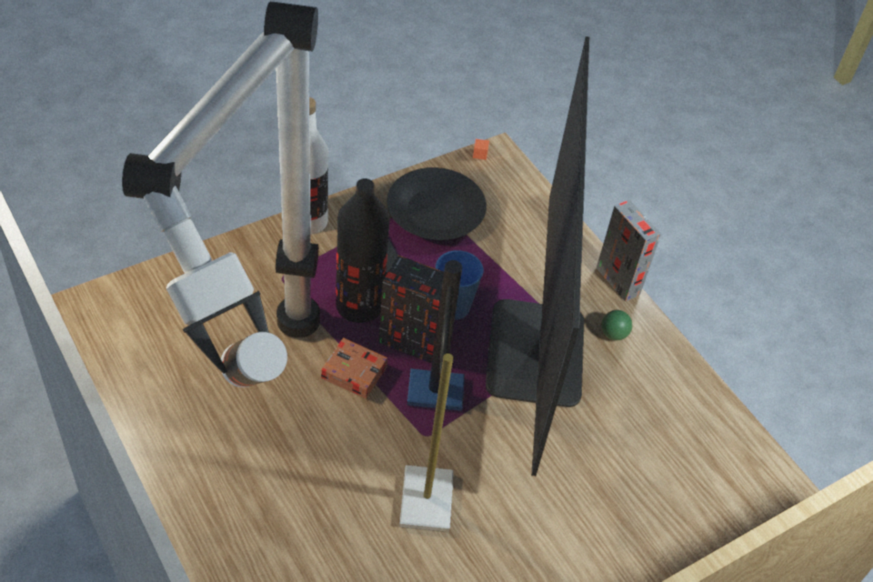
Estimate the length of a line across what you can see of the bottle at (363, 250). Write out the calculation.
Real size ≈ 8.5 cm
Endpoints: (336, 249), (386, 251)
Size in the image = √((386 − 336)² + (251 − 249)²) = 50 px
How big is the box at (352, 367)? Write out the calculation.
Real size ≈ 9.3 cm
Endpoints: (330, 357), (378, 379)
Size in the image = √((378 − 330)² + (379 − 357)²) = 53 px
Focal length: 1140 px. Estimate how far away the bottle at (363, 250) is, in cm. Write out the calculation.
Depth = focal length × real size / size in the image = 1140 × 8.5 / 50 = 193.8 cm
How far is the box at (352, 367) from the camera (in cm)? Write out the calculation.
Depth = focal length × real size / size in the image = 1140 × 9.3 / 53 = 200.0 cm
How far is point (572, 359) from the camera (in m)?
2.041
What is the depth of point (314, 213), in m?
2.151
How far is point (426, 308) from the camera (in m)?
1.916
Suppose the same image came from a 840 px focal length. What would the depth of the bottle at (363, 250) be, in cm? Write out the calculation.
Depth = focal length × real size / size in the image = 840 × 8.5 / 50 = 142.8 cm
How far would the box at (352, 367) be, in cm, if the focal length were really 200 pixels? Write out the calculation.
Depth = focal length × real size / size in the image = 200 × 9.3 / 53 = 35.1 cm
